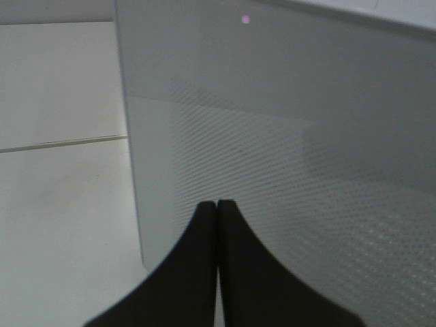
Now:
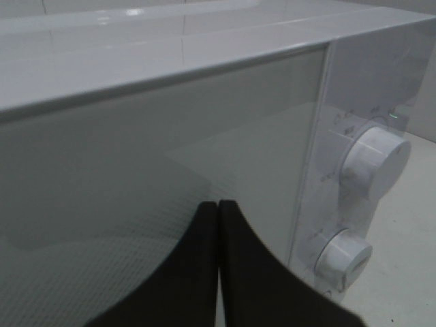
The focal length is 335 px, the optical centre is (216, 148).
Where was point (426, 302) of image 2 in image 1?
out of view
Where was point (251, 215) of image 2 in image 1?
out of view
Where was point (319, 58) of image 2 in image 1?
out of view
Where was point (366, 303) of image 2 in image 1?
out of view
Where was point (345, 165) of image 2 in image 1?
out of view
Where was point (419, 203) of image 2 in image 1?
out of view
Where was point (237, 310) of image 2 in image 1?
on the gripper
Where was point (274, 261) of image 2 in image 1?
on the gripper
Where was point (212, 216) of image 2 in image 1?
on the gripper
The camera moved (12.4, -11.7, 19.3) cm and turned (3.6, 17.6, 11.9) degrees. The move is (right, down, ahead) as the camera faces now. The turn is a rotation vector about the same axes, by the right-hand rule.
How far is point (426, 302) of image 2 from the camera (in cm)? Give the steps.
Same point in image 1: out of view, so can't triangulate
Depth ≈ 31.1 cm
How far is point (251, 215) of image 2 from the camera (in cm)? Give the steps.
Same point in image 1: out of view, so can't triangulate
Depth ≈ 14.7 cm
